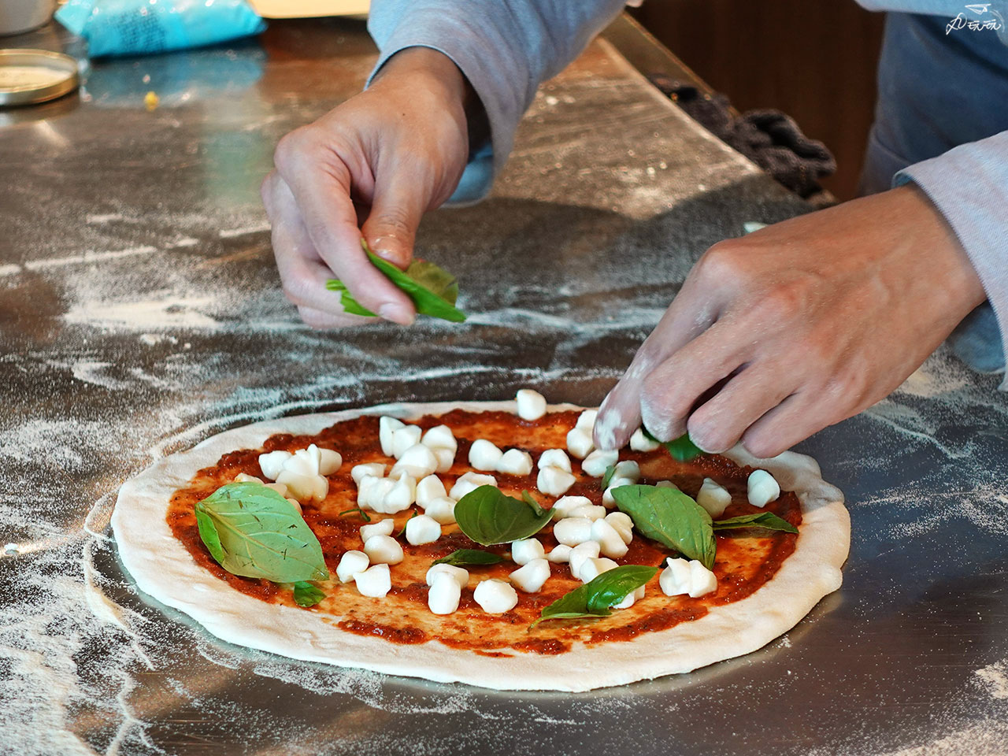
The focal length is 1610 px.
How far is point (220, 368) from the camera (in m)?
0.845
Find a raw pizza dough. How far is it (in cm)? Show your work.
Position in the image: (439, 658)
Edge pixels: (122, 557), (828, 593)
Size in the image = √((828 − 122)² + (593 − 557)²) = 707 px
Physical size ≈ 28.8 cm
Distance = focal length × physical size ÷ size in the image = 1610 × 28.8 ÷ 707 = 65.6 cm
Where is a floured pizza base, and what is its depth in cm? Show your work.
Position in the image: (454, 634)
Edge pixels: (122, 554), (832, 589)
Size in the image = √((832 − 122)² + (589 − 554)²) = 711 px
Physical size ≈ 29.2 cm
Distance = focal length × physical size ÷ size in the image = 1610 × 29.2 ÷ 711 = 66.1 cm
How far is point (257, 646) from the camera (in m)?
0.639
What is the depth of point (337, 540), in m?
0.703
